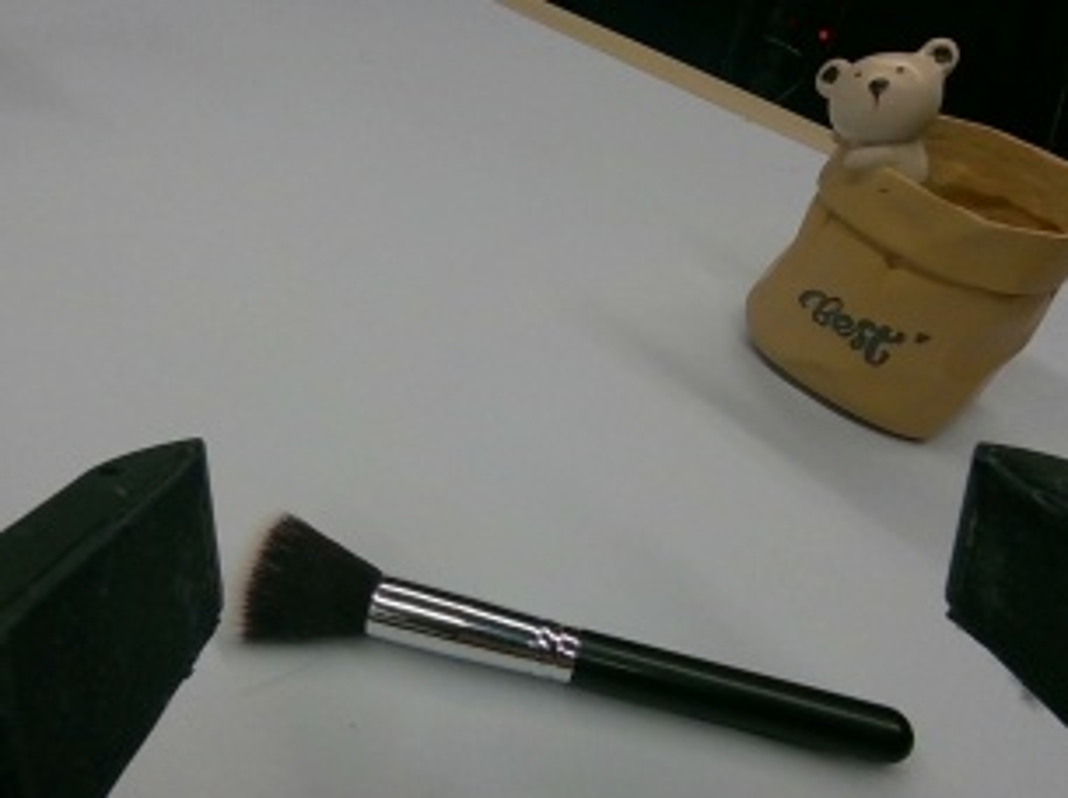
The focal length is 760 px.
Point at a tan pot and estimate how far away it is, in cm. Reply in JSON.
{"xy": [926, 299], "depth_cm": 21.1}
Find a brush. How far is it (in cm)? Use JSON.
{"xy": [548, 649], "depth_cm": 16.3}
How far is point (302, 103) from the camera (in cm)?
37.9
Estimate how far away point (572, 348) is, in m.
0.259
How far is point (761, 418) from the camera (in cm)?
24.4
